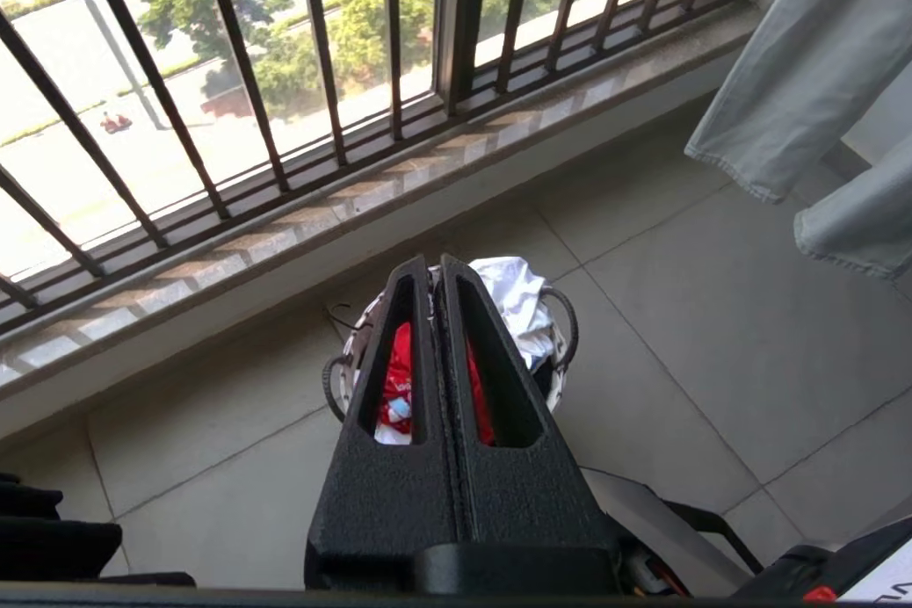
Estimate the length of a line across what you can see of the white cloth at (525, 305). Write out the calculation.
Real size ≈ 19.3 cm
Endpoints: (498, 257), (552, 353)
Size in the image = √((552 - 498)² + (353 - 257)²) = 110 px
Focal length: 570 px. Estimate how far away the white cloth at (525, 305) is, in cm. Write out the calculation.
Depth = focal length · real size / size in the image = 570 · 19.3 / 110 = 100.0 cm
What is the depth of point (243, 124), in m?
1.055
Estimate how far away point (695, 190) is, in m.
1.512
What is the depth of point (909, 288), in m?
1.382
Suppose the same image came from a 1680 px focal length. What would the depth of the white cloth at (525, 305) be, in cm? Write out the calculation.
Depth = focal length · real size / size in the image = 1680 · 19.3 / 110 = 294.8 cm
